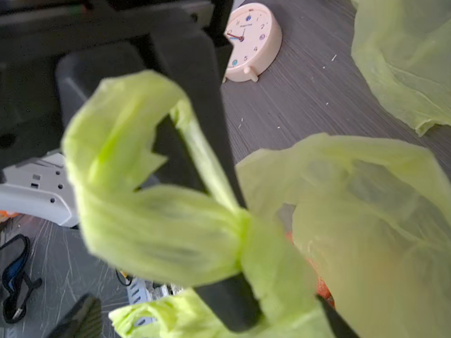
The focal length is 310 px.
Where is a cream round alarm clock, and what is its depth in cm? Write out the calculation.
Location: (252, 28)
Edges: (253, 2), (253, 80)
Span in pixels = 80 - 2 = 78 px
Real span ≈ 13.3 cm
Depth = focal length × real span / span in pixels = 310 × 13.3 / 78 = 52.9 cm
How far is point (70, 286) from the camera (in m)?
0.600
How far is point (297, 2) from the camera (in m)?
0.517
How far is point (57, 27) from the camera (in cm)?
8.6
